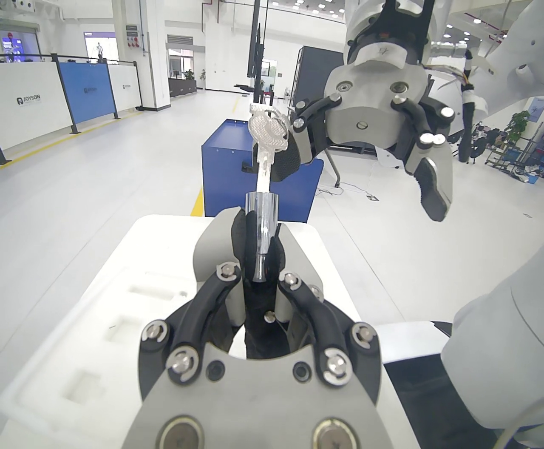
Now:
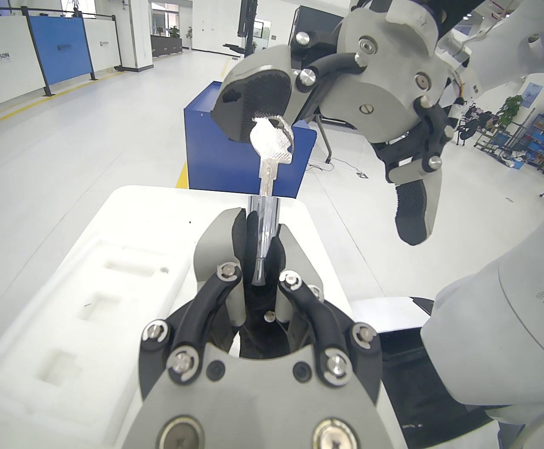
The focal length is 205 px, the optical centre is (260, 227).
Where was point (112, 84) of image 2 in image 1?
[133, 123]
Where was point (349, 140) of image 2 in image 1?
[357, 165]
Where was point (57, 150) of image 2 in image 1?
[82, 183]
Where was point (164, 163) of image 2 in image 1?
[180, 192]
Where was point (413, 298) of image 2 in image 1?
[434, 322]
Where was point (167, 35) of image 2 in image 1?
[183, 77]
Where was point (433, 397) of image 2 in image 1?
[460, 427]
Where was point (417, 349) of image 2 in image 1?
[441, 378]
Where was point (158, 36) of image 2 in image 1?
[175, 79]
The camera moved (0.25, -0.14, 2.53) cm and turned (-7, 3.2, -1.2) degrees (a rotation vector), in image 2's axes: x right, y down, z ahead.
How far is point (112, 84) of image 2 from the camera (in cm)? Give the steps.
In image 1: (133, 123)
Lens distortion: too large to triangulate
Estimated depth ≈ 364.8 cm
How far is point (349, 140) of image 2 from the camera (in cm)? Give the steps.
In image 1: (357, 165)
Lens distortion: small
Without the rotation = (357, 165) rotated by (7, -3.2, 1.2) degrees = (349, 140)
Disparity in x = 349 - 349 = 0 px, too small to triangulate
Estimated depth ≈ 353.1 cm
